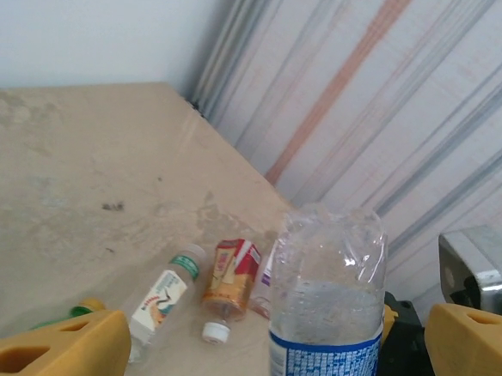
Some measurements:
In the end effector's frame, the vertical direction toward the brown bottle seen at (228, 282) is down.
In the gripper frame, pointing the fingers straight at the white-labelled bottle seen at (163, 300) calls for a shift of 114 millimeters left and 175 millimeters down.
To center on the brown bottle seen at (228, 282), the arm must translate left.
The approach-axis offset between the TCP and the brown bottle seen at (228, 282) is 257 millimeters.
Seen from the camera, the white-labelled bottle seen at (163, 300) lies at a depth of 347 millimeters.
